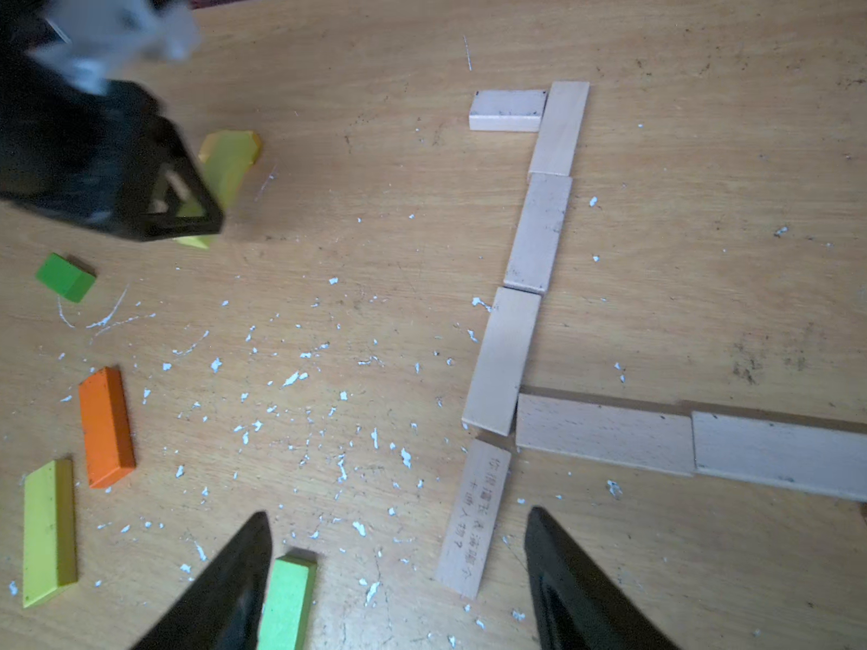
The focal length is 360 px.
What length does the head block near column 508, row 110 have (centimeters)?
I'd say 5.9 cm.
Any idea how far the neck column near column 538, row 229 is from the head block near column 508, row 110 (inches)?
It comes to 4.5 in.
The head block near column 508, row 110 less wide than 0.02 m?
No
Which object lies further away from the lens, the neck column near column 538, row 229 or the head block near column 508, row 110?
That's the head block.
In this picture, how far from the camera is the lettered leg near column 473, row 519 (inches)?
8.2 in.
